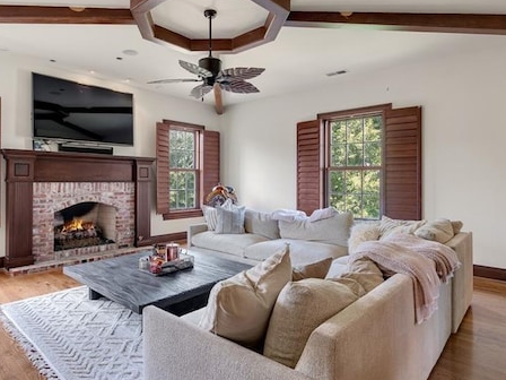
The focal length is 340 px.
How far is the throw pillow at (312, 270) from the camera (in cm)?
167.6
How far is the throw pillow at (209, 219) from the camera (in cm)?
476.2
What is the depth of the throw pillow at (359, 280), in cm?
166.9
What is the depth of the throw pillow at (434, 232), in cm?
271.1
